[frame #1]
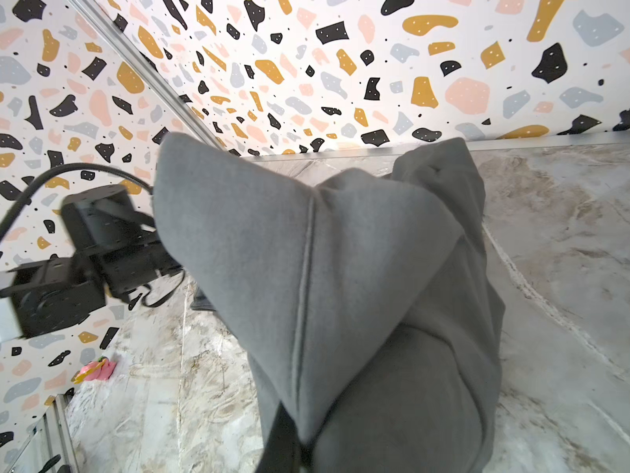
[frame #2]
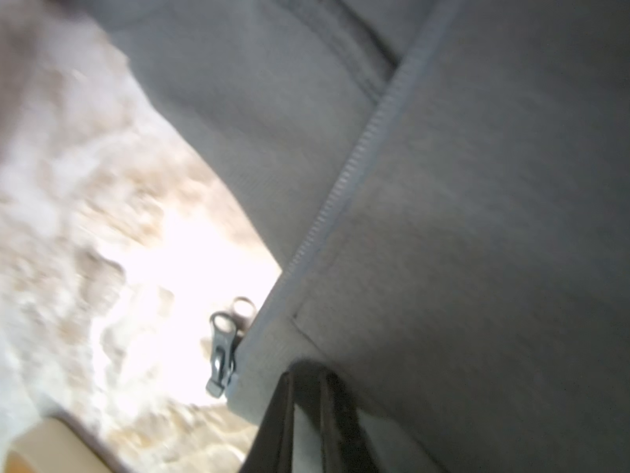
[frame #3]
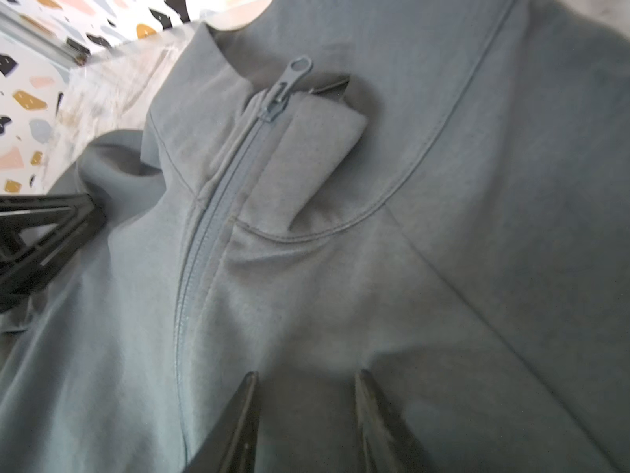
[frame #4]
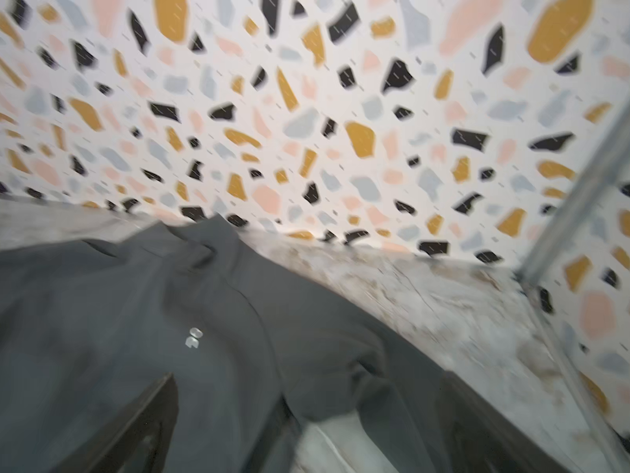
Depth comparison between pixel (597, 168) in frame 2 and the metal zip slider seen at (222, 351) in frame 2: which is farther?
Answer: The metal zip slider seen at (222, 351) in frame 2
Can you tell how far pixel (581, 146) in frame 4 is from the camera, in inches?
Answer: 15.0 inches
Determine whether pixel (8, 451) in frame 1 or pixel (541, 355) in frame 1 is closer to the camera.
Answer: Pixel (541, 355) in frame 1
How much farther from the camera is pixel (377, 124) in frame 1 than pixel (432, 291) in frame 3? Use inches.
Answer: 16.7 inches
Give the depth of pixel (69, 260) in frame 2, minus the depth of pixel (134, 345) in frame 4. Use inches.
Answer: -7.7 inches
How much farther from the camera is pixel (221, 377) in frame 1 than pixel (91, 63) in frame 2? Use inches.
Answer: 12.2 inches
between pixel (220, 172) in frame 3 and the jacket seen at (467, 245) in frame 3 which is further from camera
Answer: Pixel (220, 172) in frame 3
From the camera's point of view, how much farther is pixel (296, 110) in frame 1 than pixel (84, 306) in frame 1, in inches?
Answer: 11.0 inches
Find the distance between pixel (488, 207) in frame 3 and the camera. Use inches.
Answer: 3.2 inches
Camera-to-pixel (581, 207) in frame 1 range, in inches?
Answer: 11.9 inches
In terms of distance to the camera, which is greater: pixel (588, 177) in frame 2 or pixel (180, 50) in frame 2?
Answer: Pixel (180, 50) in frame 2
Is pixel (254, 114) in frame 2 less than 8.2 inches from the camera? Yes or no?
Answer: Yes
